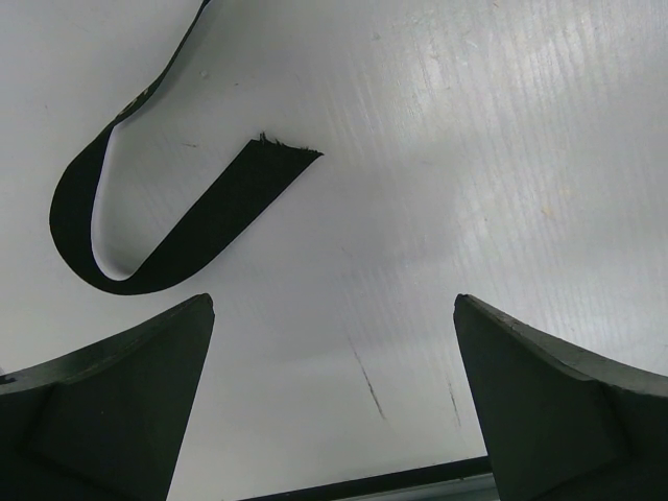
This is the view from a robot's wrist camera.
1. pointing line of jaws within 0.6 in of the black ribbon
Answer yes or no.
No
2. How far off is the black ribbon from whoever took this picture?
7.0 in
